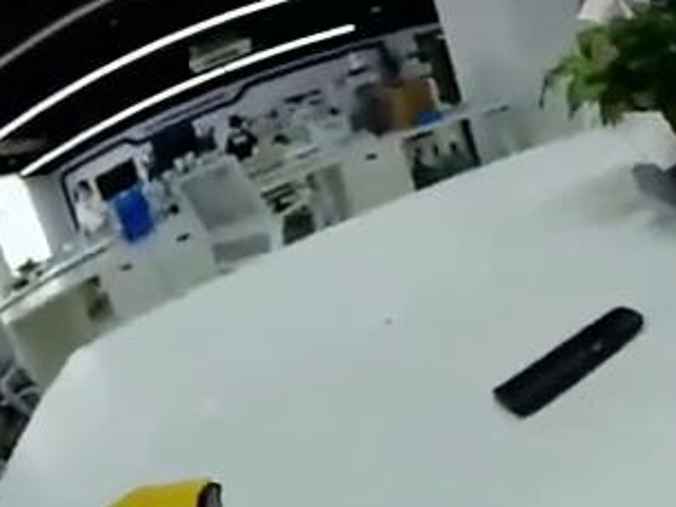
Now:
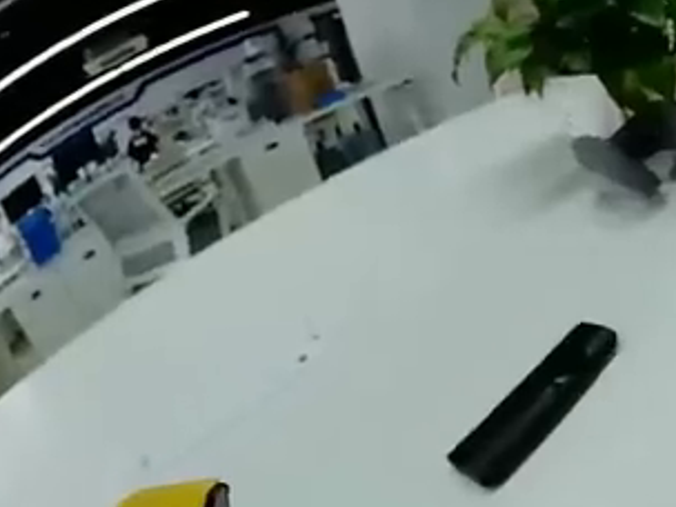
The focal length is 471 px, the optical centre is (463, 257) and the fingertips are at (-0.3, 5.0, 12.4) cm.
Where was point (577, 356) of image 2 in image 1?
[608, 331]
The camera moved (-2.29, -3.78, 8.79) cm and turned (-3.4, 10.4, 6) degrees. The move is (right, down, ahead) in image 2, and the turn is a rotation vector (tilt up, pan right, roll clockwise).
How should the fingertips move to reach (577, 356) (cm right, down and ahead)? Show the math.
In image 1: (608, 331)
Lens distortion: small
Corrected for the turn = (608, 331) rotated by (3.4, -10.4, -6) degrees = (523, 290)
Parallax in y = 290 - 356 = -66 px
Pixels from centre = 290 - 257 = 33 px
Depth = (focal length × move down - pixels from centre × move ahead) / parallax = (471 × (-3.78) - 33 × 8.79) / (-66) = (-1780.38 - 290.07) / (-66) = -2070.45 / (-66) = 31.4 cm
Right of the camera ≈ 7.9 cm
Down from the camera ≈ 6.9 cm
Offset = (right, down, depth) - fingertips = (7.9, 6.9, 31.4) - (-0.3, 5.0, 12.4) = (8.2, 1.9, 19.0) cm
If I closed now, would that point be between the fingertips? no
